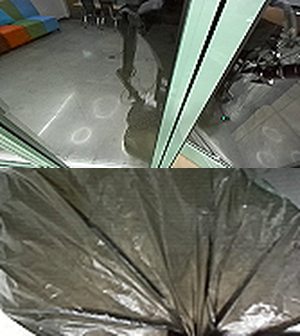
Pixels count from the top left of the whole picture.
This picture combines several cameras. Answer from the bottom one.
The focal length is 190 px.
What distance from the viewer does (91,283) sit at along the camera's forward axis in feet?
0.452

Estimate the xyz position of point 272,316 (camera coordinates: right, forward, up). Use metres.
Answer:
(0.090, 0.138, -0.047)

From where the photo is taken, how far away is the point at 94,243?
0.135m

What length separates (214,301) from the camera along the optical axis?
13.0 centimetres

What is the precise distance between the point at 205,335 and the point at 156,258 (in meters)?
0.062

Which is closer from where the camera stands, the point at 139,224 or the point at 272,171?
the point at 139,224

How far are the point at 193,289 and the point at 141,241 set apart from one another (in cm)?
5.0

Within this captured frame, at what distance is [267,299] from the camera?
0.446ft

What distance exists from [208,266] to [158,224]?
4.5 cm

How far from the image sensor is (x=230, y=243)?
0.424ft

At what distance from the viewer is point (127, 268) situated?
132 mm

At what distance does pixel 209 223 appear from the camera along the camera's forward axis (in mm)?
127

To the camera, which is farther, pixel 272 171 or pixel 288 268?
pixel 272 171

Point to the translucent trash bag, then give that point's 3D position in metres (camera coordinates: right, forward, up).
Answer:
(135, 227), at (-0.010, 0.130, 0.017)

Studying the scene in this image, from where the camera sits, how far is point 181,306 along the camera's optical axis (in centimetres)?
13.6

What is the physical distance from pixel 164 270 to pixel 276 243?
0.086 metres

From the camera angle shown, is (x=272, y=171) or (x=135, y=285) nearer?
(x=135, y=285)

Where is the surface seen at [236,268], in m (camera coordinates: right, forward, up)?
(0.061, 0.131, -0.012)
